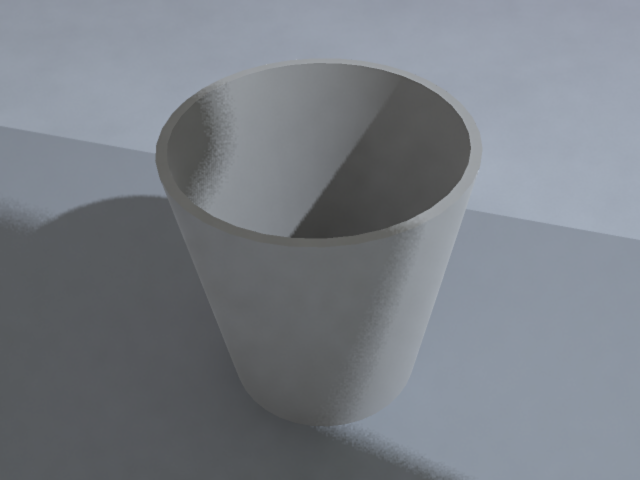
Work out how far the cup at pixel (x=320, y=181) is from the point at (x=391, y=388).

Around 7.2 cm.

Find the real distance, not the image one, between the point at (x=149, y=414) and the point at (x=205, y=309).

4.7 cm or so.

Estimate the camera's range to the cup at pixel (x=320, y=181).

It's roughly 26.6 cm from the lens.

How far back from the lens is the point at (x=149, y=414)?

It's roughly 25.4 cm from the lens.

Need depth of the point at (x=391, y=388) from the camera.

Approximately 24.7 cm.

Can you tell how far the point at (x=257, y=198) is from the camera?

Somewhere near 26.2 cm.

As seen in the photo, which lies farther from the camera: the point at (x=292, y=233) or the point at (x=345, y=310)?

It would be the point at (x=292, y=233).

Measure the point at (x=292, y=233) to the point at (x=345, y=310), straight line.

approx 7.8 cm

